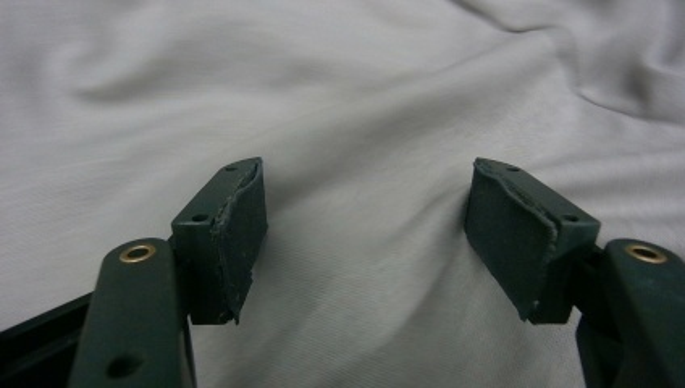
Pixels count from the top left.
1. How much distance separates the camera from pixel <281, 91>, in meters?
about 0.155m
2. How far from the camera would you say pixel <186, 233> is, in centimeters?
about 7.2cm
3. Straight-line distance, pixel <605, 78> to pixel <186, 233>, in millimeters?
about 189mm
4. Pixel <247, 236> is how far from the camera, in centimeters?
about 9.0cm
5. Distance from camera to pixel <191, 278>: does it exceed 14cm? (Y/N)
N
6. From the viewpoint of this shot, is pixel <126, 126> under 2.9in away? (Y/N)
N
